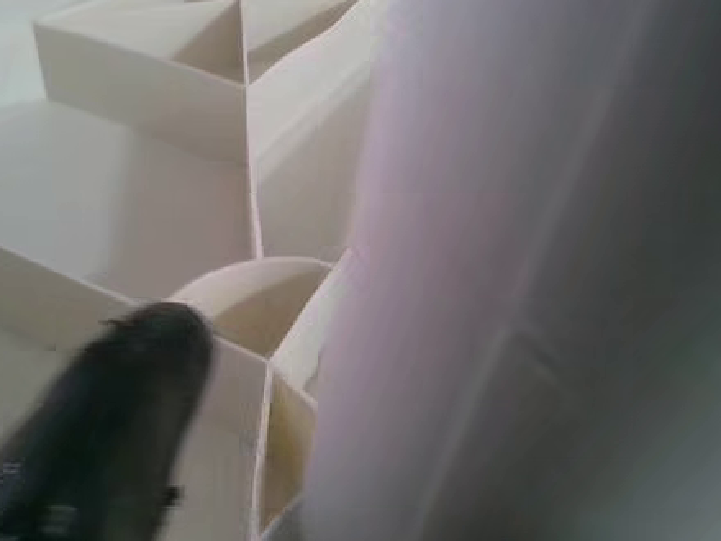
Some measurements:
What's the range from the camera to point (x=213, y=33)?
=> 12.4 in
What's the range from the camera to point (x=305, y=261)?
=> 6.3 in
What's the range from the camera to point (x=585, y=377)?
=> 2.5 in
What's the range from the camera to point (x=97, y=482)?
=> 2.4 in
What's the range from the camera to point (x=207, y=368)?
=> 3.6 in
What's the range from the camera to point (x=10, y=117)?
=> 10.0 in
